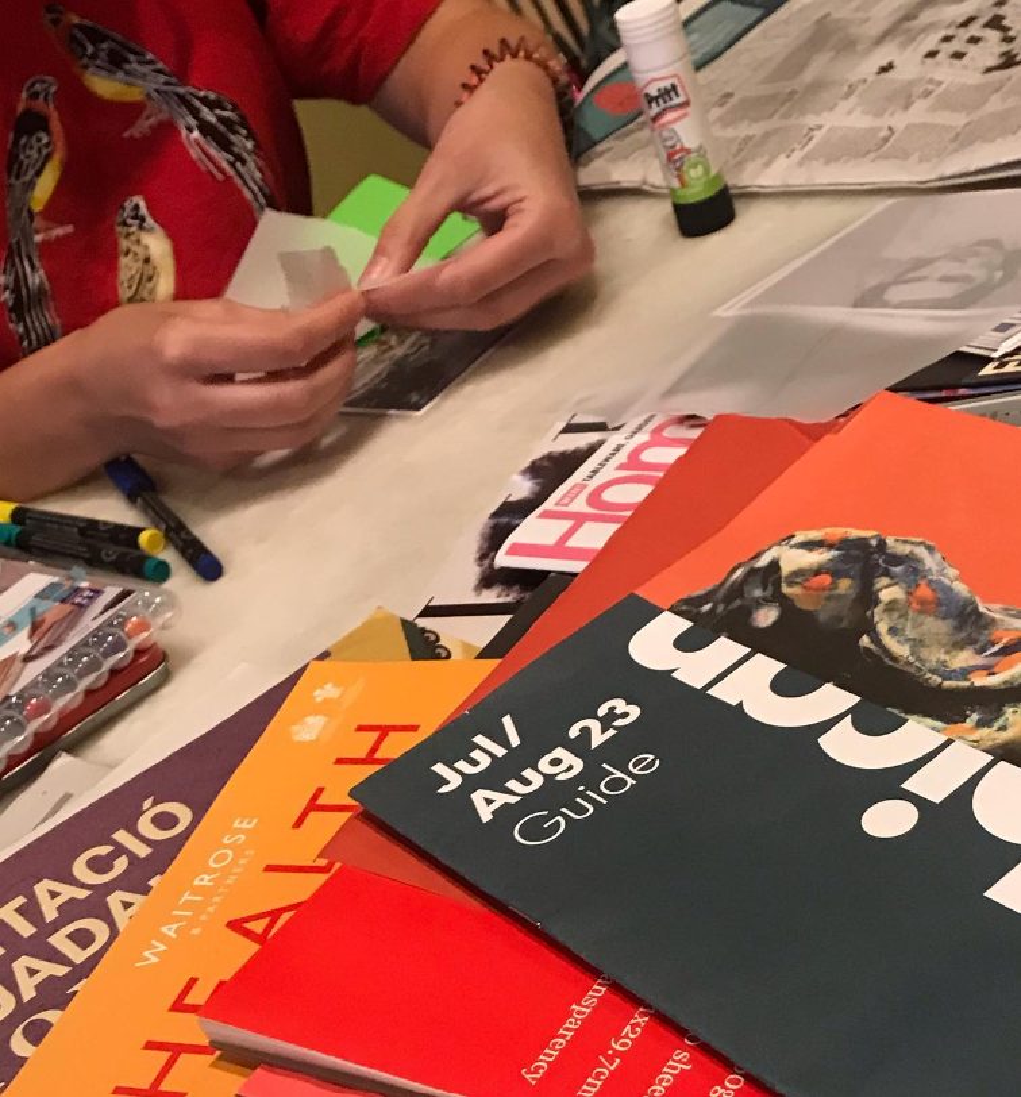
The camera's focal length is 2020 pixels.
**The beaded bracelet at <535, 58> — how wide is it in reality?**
6 cm

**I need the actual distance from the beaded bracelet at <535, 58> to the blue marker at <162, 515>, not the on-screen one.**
41 cm

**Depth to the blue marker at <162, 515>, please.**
111 cm

